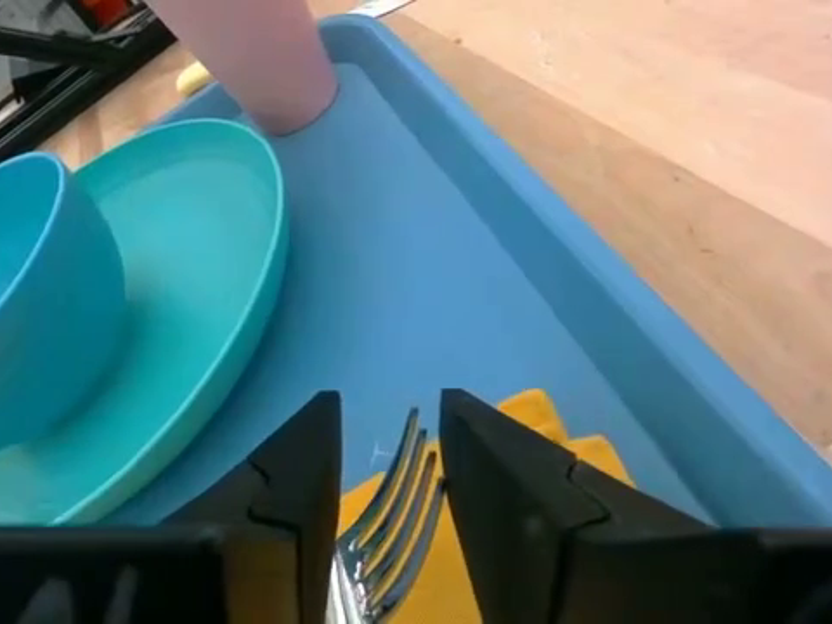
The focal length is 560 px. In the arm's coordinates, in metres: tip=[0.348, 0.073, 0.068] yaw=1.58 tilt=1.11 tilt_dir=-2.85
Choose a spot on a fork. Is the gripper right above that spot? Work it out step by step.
Fork: pixel (383, 545)
Going straight down, the gripper lands at: (496, 522)
Offset right in the image ≈ -0.023 m
Offset up in the image ≈ -0.009 m
Image right, in the arm's axes = (cos(yaw), sin(yaw)) = (cos(1.58), sin(1.58)) = (-0.009, 1.000)
Image up, in the arm's axes = (-sin(yaw), cos(yaw)) = (-1.000, -0.009)
Move = offset right × image right + offset up × image up = -0.023 × (-0.009, 1.000) + (-0.009) × (-1.000, -0.009) = (0.009, -0.023) m
New position = tip + move = (0.348, 0.073) + (0.009, -0.023) = (0.357, 0.050) m
Length of the move = √(0.009² + (-0.023)²) = 0.025 m
Lined up (within 0.02 m)? 0.025 ≥ 0.02, so no
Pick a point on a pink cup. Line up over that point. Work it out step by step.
Pink cup: pixel (252, 37)
Going straight down, the gripper lands at: (496, 522)
Offset right in the image ≈ -0.065 m
Offset up in the image ≈ 0.235 m
Image right, in the arm's axes = (cos(yaw), sin(yaw)) = (cos(1.58), sin(1.58)) = (-0.009, 1.000)
Image up, in the arm's axes = (-sin(yaw), cos(yaw)) = (-1.000, -0.009)
Move = offset right × image right + offset up × image up = -0.065 × (-0.009, 1.000) + 0.235 × (-1.000, -0.009) = (-0.234, -0.067) m
New position = tip + move = (0.348, 0.073) + (-0.234, -0.067) = (0.114, 0.006) m
Length of the move = √((-0.234)² + (-0.067)²) = 0.243 m
Lined up already (within 0.02 m)? 0.243 ≥ 0.02, so no
